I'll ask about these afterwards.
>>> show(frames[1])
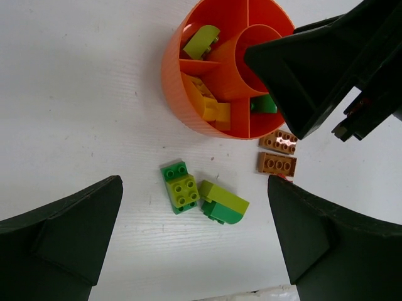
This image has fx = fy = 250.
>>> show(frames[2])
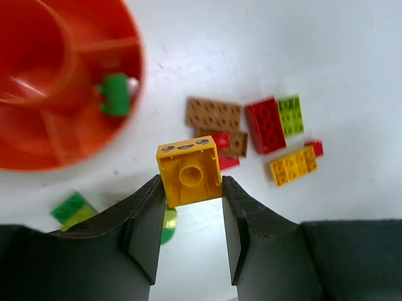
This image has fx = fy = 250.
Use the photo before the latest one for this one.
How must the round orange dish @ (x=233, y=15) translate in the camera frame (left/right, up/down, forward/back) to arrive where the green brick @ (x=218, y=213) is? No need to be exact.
left 1 cm, down 22 cm and forward 6 cm

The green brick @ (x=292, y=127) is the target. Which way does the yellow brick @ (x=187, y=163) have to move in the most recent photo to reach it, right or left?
right

